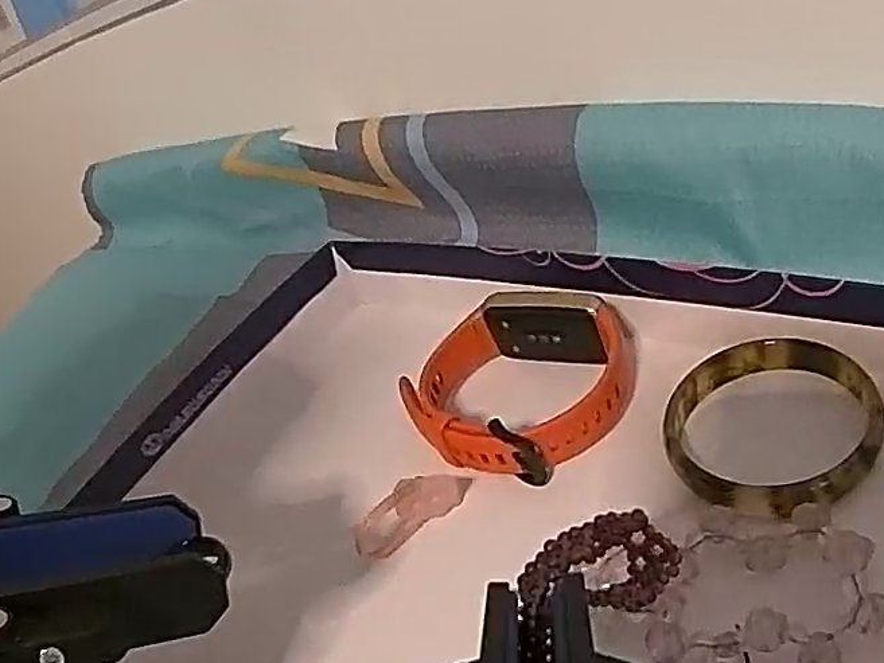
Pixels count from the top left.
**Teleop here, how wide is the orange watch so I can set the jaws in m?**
0.068 metres

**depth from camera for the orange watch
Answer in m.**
0.268 metres

